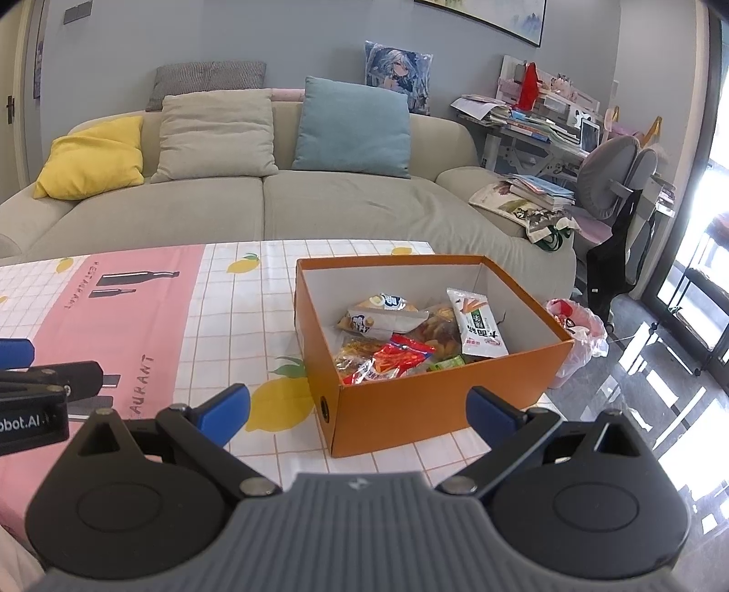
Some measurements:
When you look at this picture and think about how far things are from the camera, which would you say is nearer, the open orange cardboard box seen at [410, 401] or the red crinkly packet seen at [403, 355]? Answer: The open orange cardboard box
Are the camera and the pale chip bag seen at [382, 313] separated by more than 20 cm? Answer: Yes
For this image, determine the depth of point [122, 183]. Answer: About 89.5 cm
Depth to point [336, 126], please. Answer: About 114.9 cm
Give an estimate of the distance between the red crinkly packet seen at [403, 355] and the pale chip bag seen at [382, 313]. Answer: About 6.1 cm
